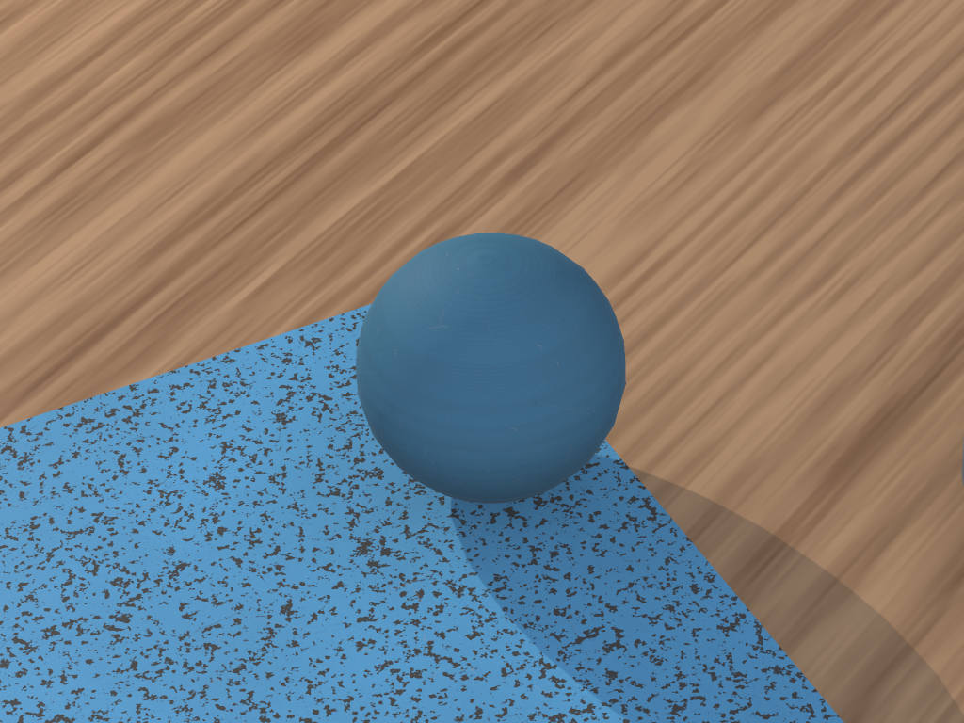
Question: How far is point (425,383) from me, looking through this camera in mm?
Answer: 710 millimetres or so.

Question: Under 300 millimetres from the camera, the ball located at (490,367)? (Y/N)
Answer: N.

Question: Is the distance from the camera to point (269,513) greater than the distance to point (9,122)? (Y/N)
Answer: N.

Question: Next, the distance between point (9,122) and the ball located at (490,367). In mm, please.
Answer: I'd say 207 millimetres.

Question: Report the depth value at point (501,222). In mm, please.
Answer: I'd say 824 millimetres.

